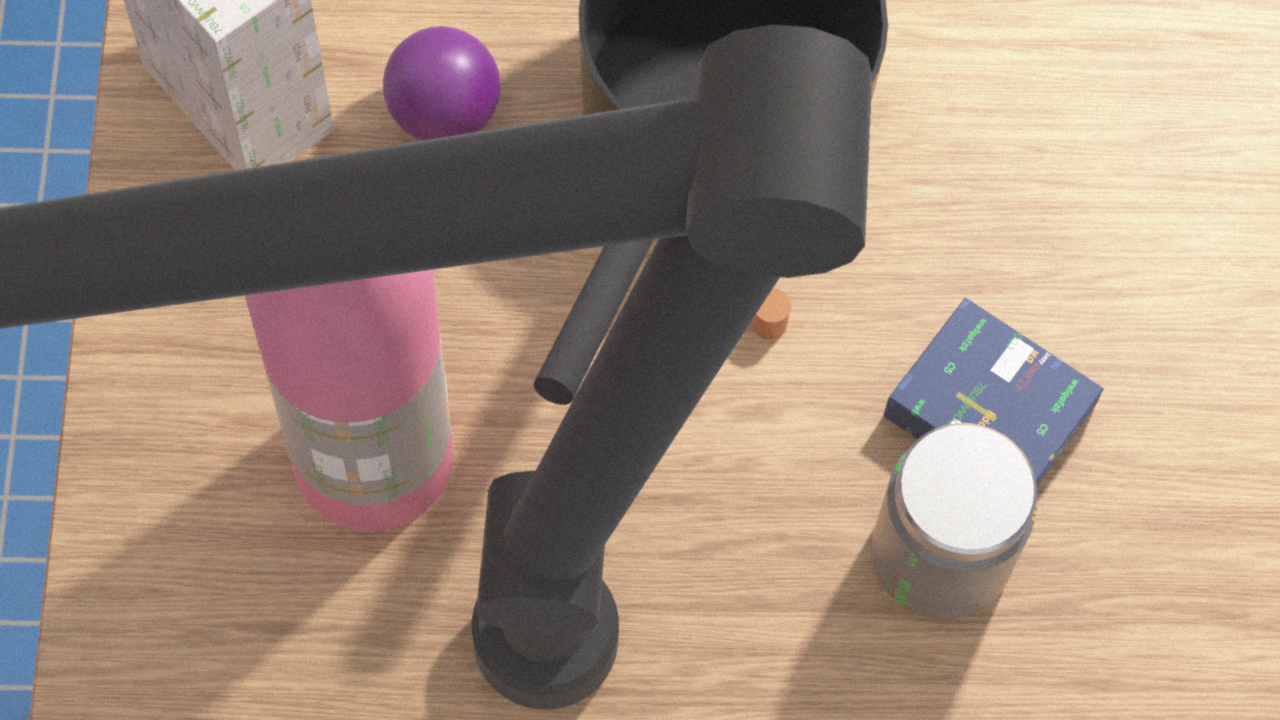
What's the camera depth reading for the ball @ x=441, y=83?
Approx. 1.43 metres.
Quick check: how far is the ball @ x=441, y=83 from the jar @ x=954, y=521?
Approx. 0.38 metres.
What distance separates the jar @ x=954, y=521 from the camera?
Approx. 1.29 metres.
How far back from the lens is the spot at x=1050, y=454?
Approx. 1.39 metres.
Looking at this photo, what's the depth of the cap @ x=772, y=316?
Approx. 1.42 metres.
The spot at x=253, y=158 is less than 3 metres from camera, true? Yes or no?
Yes.
Who's farther from the camera here, the spot at x=444, y=276 or the spot at x=265, y=227?
The spot at x=444, y=276.
Check: the box @ x=994, y=387 nearer than 0.6 metres to camera? Yes or no?
No.
